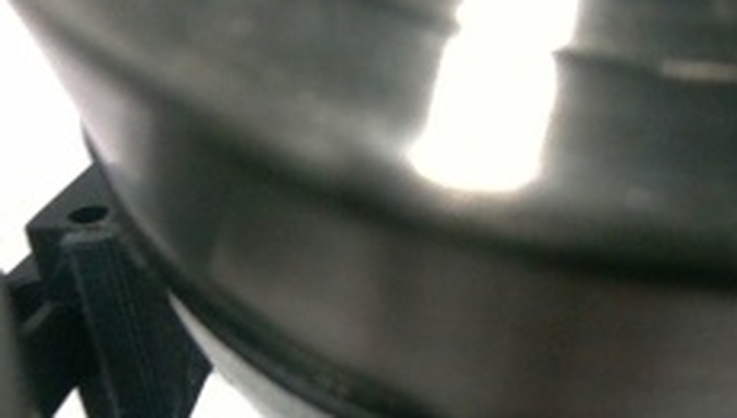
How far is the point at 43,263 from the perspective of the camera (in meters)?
0.086

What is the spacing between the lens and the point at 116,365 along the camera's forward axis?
0.281ft

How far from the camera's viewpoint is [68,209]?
0.088m

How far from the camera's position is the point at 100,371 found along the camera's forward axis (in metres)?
0.088

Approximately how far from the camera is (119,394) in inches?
3.44

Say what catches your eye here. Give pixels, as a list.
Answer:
- metal container (575, 132)

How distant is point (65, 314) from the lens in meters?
0.085
